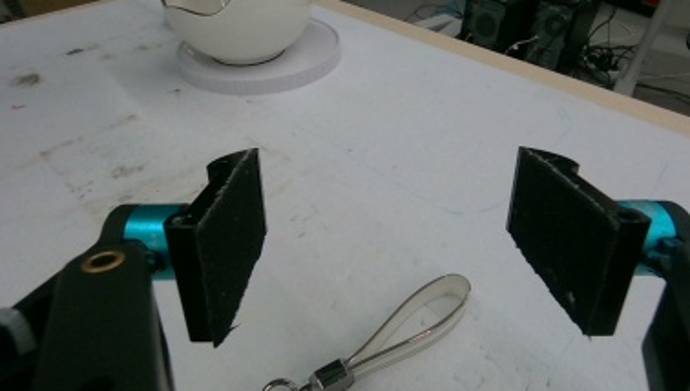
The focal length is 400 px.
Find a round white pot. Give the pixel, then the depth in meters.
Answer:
(236, 19), 0.326 meters

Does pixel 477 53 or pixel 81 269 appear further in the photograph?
pixel 477 53

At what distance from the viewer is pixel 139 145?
0.315 m

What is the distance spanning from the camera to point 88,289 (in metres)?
0.064

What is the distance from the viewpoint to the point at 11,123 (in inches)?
13.53

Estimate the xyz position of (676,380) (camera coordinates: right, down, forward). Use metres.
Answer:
(0.052, 0.029, 0.061)

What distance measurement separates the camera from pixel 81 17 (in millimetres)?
525

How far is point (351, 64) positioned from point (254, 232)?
0.335 m

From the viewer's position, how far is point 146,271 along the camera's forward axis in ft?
0.228

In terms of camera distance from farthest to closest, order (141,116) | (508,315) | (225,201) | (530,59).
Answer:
(530,59)
(141,116)
(508,315)
(225,201)

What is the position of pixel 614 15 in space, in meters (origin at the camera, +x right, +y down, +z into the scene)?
(1.400, -0.935, 2.012)

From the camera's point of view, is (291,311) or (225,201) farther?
(291,311)

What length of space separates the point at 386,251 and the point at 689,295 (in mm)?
175

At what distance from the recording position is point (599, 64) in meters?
1.674

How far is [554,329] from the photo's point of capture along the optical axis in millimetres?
193

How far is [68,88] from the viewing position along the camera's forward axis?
385 millimetres

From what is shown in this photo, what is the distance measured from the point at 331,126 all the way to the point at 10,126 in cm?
27.1

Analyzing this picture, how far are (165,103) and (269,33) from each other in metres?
0.113
